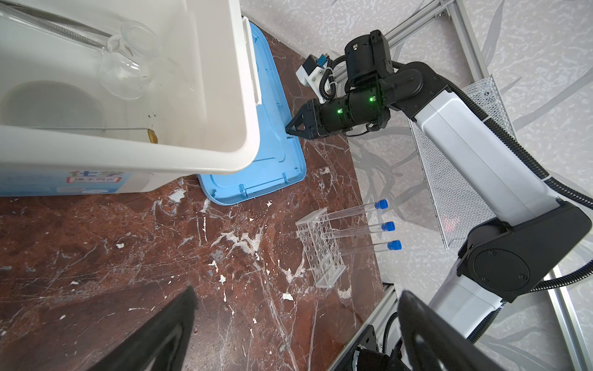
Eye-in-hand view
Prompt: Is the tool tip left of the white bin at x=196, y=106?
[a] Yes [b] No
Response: b

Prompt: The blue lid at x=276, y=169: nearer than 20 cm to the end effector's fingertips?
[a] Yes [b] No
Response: b

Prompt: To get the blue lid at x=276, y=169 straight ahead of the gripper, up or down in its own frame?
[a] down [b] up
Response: a

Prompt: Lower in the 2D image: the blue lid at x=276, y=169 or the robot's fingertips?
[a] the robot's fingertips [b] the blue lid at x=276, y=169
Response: a

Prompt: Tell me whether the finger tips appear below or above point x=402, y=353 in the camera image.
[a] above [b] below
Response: a

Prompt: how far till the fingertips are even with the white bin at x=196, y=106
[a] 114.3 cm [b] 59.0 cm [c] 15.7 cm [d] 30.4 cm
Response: c

